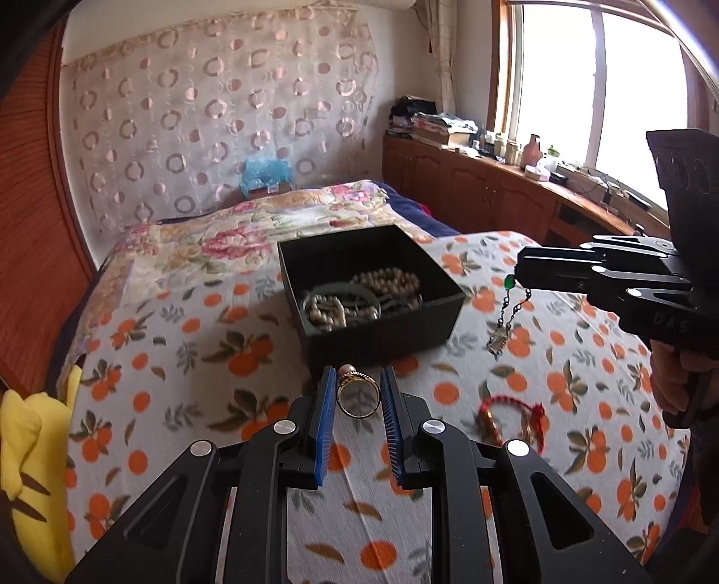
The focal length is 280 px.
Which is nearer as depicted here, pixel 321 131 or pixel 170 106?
pixel 170 106

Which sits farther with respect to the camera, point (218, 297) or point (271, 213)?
point (271, 213)

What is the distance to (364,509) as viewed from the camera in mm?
137

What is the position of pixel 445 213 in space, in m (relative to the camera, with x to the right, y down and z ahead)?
(0.562, -0.612, 1.685)

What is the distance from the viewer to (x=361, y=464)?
0.526ft

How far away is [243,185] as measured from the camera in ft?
5.484

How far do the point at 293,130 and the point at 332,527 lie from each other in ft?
6.932

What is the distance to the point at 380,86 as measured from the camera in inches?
64.73

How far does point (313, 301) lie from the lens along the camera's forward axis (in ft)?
0.783

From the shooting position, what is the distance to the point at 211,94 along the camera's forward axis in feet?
3.946

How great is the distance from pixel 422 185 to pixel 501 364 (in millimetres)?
1834

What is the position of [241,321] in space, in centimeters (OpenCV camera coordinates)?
(-11.3, 1.4, 25.1)

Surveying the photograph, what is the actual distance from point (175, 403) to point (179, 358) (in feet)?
0.158

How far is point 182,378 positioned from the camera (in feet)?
0.647

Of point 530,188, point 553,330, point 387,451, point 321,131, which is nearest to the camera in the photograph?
point 387,451

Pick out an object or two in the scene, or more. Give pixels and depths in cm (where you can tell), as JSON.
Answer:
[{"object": "black box", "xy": [314, 260], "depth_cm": 27.2}, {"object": "yellow cloth", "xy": [27, 449]}, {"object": "green bangle", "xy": [341, 301]}, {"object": "pink pearl", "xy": [354, 395]}, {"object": "cluttered wooden cabinet", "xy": [494, 189], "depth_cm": 128.2}]

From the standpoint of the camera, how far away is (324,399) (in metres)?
0.094

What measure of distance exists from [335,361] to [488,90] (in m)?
2.128
